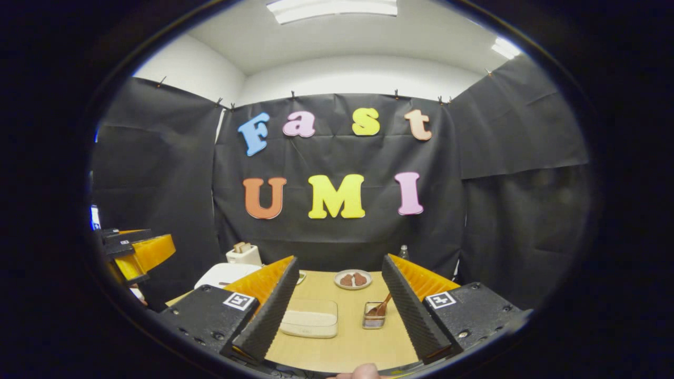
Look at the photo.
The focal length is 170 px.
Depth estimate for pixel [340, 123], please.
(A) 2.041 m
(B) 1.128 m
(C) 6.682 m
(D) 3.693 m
B
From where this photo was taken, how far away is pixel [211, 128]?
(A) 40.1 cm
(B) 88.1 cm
B
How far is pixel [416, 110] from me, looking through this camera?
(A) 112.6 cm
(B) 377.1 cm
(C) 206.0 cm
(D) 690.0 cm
A
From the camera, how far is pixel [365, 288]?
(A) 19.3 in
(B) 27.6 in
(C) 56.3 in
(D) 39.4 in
B
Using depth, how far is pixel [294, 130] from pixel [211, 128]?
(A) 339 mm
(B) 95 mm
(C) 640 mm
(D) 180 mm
C
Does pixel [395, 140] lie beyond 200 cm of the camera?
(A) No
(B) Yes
A
